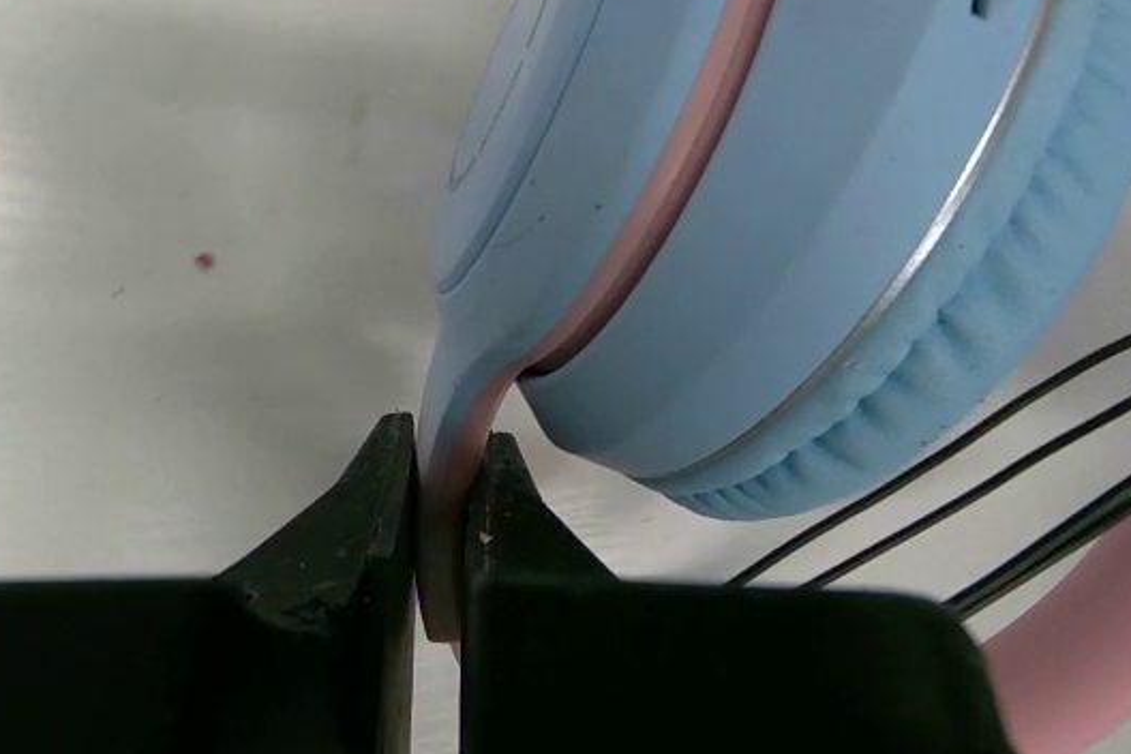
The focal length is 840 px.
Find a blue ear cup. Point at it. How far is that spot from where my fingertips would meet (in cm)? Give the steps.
Where the fingertips would meet: pixel (452, 445), depth ≈ 14.9 cm
Blue ear cup: pixel (836, 384), depth ≈ 8.0 cm
Forward = object depth - fingertip depth = 8.0 - 14.9 = -6.9 cm
Right of the fingertips ≈ 4.0 cm
Down from the fingertips ≈ -1.3 cm
Distance = sqrt(forward^2 + right^2 + down^2) = sqrt((-6.9)^2 + 4.0^2 + (-1.3)^2) = 8.1 cm
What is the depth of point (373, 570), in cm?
8.4
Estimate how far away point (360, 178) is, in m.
0.197
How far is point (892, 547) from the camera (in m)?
0.308
